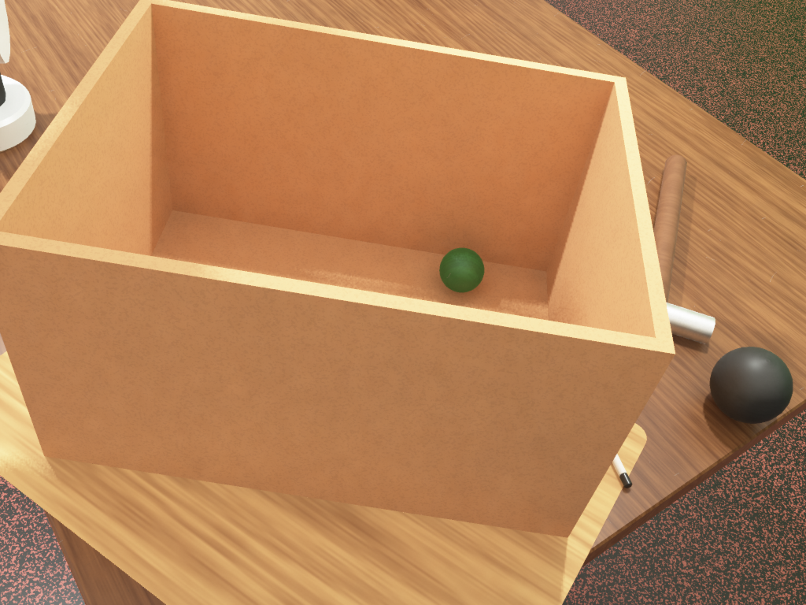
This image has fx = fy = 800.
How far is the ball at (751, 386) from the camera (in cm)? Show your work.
Physical size ≈ 6.5 cm
Endpoints: (751, 347), (751, 423)
Apparent size = 423 − 347 = 76 px
Distance = focal length × physical size ÷ apparent size = 800 × 6.5 ÷ 76 = 68.4 cm
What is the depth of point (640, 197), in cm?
55.0
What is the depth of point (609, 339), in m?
0.453
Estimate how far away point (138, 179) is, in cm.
68.1
